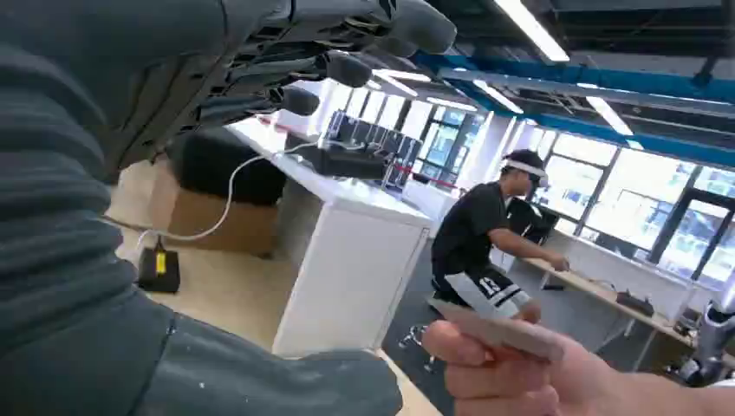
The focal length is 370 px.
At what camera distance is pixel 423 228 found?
0.566 m
